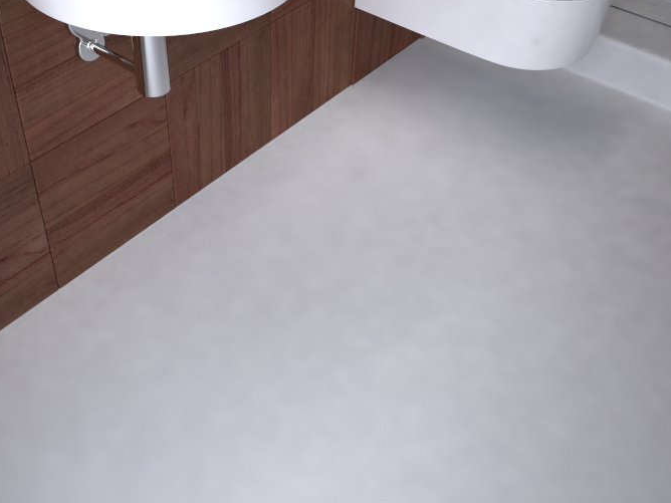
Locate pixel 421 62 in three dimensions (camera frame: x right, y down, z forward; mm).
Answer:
(232, -509, 2382)

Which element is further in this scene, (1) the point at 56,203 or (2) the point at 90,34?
(1) the point at 56,203

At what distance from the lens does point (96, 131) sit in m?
1.60

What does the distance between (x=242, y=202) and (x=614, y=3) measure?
1.19m

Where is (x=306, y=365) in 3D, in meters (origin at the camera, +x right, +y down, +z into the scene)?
(-0.05, 0.21, 1.63)

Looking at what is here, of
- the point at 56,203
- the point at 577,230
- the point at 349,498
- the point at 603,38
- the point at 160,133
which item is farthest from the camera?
the point at 603,38

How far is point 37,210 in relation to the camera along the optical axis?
1578 mm

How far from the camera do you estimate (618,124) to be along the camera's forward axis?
222 centimetres

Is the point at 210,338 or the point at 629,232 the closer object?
the point at 210,338

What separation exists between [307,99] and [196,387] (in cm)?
85

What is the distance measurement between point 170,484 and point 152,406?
16 cm

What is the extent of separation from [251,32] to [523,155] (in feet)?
2.35

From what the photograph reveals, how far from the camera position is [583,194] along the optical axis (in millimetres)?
2016

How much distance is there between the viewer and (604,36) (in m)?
2.28

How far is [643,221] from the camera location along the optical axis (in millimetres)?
1959

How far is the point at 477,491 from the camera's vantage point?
4.81 feet

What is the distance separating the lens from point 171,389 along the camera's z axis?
1.58 m

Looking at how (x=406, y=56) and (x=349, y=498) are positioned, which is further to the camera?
(x=406, y=56)

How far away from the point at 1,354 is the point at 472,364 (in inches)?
33.7

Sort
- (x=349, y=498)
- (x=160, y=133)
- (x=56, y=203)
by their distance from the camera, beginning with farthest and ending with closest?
(x=160, y=133) → (x=56, y=203) → (x=349, y=498)

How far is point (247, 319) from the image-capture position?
1.70 m

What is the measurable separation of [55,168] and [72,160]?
4 cm

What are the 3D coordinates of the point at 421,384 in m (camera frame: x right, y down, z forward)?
(0.15, 0.24, 1.61)
